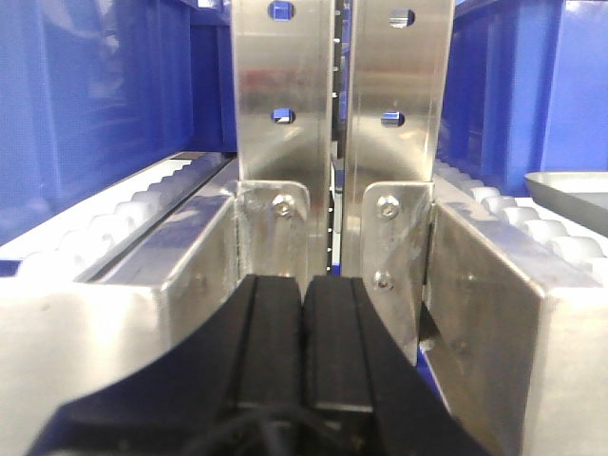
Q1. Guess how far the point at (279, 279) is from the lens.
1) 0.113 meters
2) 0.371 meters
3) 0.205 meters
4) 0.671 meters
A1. 1)

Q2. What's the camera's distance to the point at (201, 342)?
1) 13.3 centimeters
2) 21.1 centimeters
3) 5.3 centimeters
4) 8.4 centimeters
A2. 4)

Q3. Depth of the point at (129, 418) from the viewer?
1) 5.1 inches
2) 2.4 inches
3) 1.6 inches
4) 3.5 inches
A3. 2)

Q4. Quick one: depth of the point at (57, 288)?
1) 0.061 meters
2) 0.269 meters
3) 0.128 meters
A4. 3)

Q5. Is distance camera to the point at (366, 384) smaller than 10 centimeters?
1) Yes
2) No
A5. 1)

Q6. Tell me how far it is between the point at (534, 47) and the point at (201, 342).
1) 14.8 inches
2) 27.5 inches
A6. 1)

